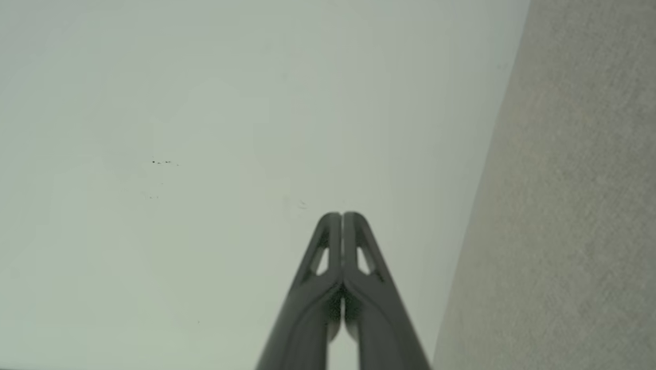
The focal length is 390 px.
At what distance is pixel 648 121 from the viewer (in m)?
0.16

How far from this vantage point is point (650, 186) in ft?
0.51

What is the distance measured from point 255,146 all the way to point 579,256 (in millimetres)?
542

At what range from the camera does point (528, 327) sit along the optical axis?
0.821 feet

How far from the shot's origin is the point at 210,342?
0.86 m

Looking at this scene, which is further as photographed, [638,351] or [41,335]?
[41,335]

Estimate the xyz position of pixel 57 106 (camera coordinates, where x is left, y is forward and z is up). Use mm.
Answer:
(411, 597, 119)

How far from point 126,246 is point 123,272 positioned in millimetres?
68

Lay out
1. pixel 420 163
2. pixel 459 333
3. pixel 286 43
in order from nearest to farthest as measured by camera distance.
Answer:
pixel 459 333, pixel 286 43, pixel 420 163

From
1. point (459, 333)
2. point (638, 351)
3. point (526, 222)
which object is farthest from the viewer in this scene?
point (459, 333)

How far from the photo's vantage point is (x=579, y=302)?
0.20 m

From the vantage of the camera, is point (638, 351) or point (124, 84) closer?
point (638, 351)

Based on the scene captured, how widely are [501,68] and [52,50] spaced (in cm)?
64.5

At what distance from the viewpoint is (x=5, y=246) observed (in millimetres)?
723

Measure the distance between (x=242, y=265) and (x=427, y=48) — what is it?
1.762ft

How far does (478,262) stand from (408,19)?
1.171 feet

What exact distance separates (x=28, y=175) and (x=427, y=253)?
0.74 meters

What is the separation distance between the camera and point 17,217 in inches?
27.27

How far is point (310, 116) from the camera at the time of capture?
63.0 cm

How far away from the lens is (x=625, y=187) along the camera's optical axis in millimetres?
168

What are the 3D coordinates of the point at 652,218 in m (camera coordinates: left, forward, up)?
(-0.134, 0.153, -0.013)

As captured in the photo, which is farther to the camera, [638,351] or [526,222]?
[526,222]

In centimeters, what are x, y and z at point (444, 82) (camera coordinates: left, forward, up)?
(-17.6, 59.0, 15.5)
